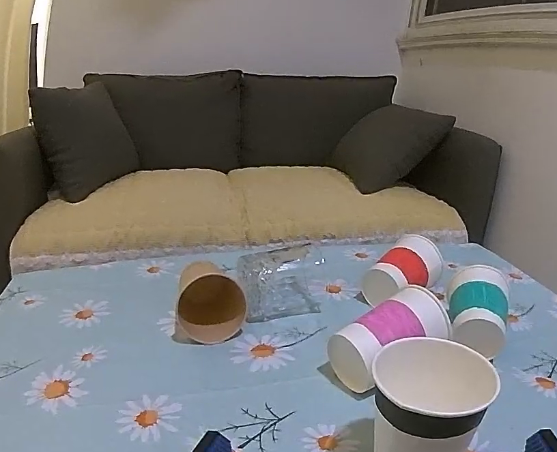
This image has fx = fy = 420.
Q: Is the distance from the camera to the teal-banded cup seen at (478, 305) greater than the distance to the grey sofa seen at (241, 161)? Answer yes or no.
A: no
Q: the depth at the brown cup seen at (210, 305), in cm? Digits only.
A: 40.3
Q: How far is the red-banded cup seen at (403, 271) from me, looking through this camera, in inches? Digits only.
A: 17.8
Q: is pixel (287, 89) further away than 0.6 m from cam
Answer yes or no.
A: yes
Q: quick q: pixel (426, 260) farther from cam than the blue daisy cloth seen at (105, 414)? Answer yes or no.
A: yes
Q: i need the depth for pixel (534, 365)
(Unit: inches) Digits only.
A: 14.0
